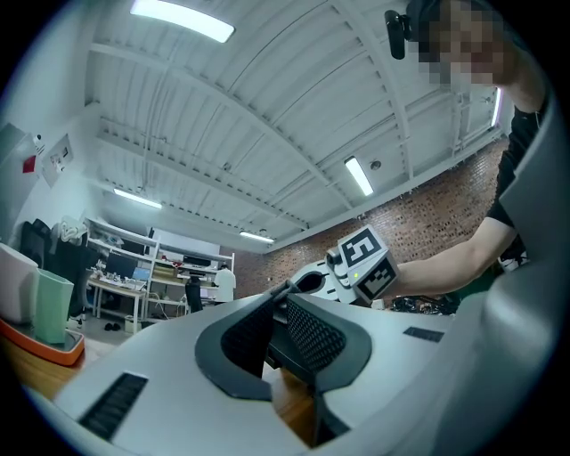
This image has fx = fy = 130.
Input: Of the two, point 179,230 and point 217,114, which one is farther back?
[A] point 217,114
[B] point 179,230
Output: B
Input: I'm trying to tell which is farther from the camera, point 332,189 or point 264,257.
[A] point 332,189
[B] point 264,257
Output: B
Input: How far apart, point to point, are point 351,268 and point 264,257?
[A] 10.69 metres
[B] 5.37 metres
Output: B
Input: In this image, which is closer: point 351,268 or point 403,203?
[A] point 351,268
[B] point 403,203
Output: A
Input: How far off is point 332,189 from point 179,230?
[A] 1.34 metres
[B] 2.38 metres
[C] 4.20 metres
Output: C
